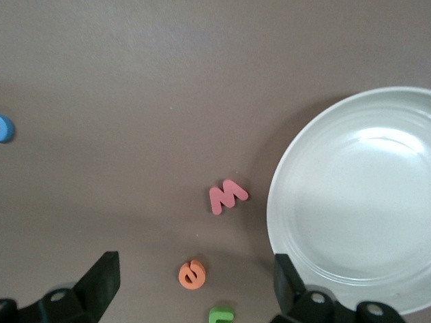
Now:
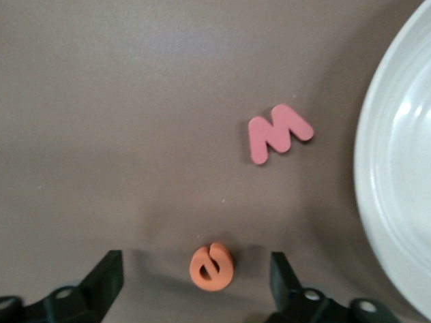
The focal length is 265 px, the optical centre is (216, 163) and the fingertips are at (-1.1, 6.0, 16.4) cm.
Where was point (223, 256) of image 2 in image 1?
[199, 268]
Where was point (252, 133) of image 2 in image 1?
[211, 197]
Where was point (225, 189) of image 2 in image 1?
[197, 228]
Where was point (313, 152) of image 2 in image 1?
[249, 205]
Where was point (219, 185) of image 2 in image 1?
[193, 226]
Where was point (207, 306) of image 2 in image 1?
[190, 298]
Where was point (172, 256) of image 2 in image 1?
[167, 269]
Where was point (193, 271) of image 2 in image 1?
[180, 277]
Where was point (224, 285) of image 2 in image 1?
[200, 286]
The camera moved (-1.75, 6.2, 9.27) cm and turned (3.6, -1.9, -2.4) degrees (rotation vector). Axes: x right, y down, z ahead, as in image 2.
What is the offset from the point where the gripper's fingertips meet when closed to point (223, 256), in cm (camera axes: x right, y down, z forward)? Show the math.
Match in image 1: (199, 268)
Lens distortion: small
With the camera's turn undone = (199, 268) rotated by (-3.6, 1.9, 2.4) degrees = (203, 287)
Disparity in y = 287 - 256 = 31 px
Pixels from centre = 287 - 163 = 124 px
Depth = (focal length * move down - pixels from centre * move ahead) / disparity = (265 * 6.2 - 124 * 9.27) / 31 = (1643 - 1149.48) / 31 = 493.52 / 31 = 15.9 cm
Right of the camera = (x - centre x) * depth / focal length = (223 - 216) * 15.9 / 265 = 0.4 cm
Down from the camera = (y - centre y) * depth / focal length = (256 - 163) * 15.9 / 265 = 5.6 cm
From the fingertips = (right, down, depth) - fingertips = (0.4, 5.6, 15.9) - (-1.1, 6.0, 16.4) = (1.5, -0.4, -0.5) cm
Between the fingers? yes
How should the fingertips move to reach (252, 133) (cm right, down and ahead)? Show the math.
Match in image 1: (211, 197)
Lens distortion: small
With the camera's turn undone = (211, 197) rotated by (-3.6, 1.9, 2.4) degrees = (218, 214)
Disparity in y = 214 - 133 = 81 px
Pixels from centre = 214 - 163 = 51 px
Depth = (focal length * move down - pixels from centre * move ahead) / disparity = (265 * 6.2 - 51 * 9.27) / 81 = (1643 - 472.77) / 81 = 1170.23 / 81 = 14.4 cm
Right of the camera = (x - centre x) * depth / focal length = (252 - 216) * 14.4 / 265 = 2.0 cm
Down from the camera = (y - centre y) * depth / focal length = (133 - 163) * 14.4 / 265 = -1.6 cm
From the fingertips = (right, down, depth) - fingertips = (2.0, -1.6, 14.4) - (-1.1, 6.0, 16.4) = (3.1, -7.6, -2.0) cm
Between the fingers? no
